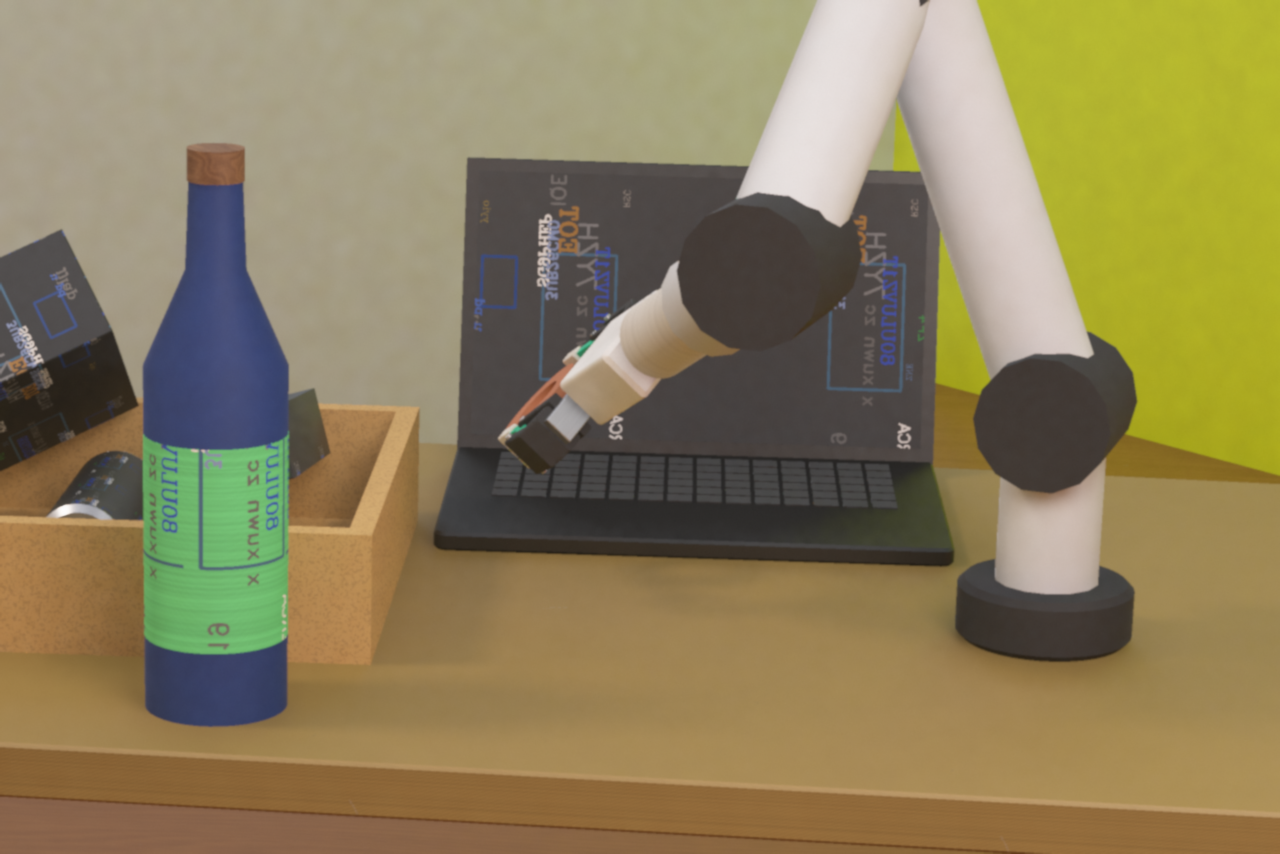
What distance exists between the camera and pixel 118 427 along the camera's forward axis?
2.152m

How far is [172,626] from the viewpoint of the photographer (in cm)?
176.8

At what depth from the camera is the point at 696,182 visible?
7.604ft

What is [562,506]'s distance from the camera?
85.56 inches

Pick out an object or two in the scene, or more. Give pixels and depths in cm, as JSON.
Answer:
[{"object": "bottle", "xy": [215, 475], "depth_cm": 174.3}]

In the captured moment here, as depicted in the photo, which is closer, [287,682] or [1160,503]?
[287,682]

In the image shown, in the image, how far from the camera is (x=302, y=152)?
16.542 ft

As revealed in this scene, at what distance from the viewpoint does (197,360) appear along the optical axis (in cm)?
173.3

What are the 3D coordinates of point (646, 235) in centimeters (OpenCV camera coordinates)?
(0.4, -13.1, 231.7)

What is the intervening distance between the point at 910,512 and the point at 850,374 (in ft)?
0.528

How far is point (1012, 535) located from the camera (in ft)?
6.357

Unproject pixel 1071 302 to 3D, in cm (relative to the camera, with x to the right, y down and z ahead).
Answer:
(24.5, -7.1, 191.8)

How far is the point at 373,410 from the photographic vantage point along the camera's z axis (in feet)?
7.038

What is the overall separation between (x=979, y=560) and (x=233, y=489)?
0.568m

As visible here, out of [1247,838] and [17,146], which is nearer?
[1247,838]

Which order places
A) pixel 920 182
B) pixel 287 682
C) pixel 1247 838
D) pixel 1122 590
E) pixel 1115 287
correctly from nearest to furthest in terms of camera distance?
1. pixel 1247 838
2. pixel 287 682
3. pixel 1122 590
4. pixel 920 182
5. pixel 1115 287

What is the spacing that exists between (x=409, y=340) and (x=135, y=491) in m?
3.202

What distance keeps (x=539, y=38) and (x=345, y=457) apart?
10.515 feet
